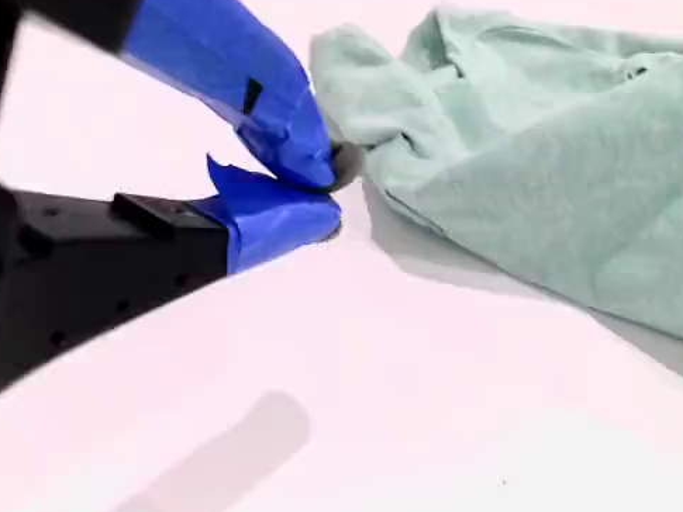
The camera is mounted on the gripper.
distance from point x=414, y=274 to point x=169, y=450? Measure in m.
0.077 metres
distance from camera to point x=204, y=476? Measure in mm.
132 millimetres
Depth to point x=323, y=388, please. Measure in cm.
14.5 centimetres
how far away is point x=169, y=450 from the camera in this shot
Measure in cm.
13.8 centimetres
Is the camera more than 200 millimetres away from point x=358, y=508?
no
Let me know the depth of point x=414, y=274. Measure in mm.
173 millimetres
